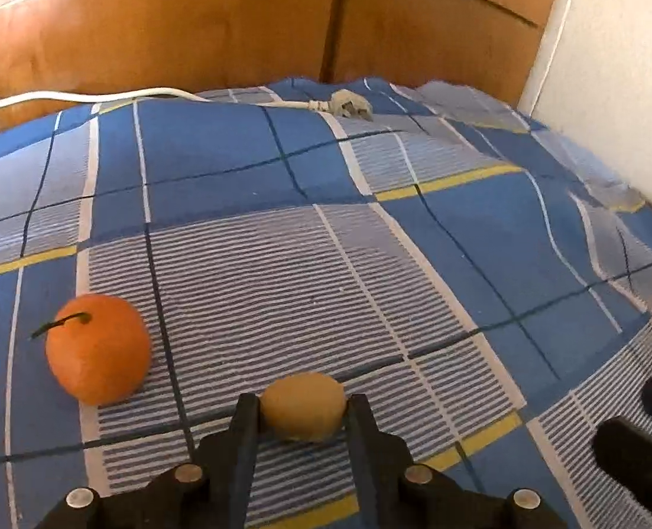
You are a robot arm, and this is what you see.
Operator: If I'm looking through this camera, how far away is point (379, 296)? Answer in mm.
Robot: 173 mm.
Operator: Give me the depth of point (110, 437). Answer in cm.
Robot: 10.3 cm.
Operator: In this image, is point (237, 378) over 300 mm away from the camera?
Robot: Nope.
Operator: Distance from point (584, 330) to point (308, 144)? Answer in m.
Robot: 0.219 m.
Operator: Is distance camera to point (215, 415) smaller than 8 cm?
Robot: Nope.
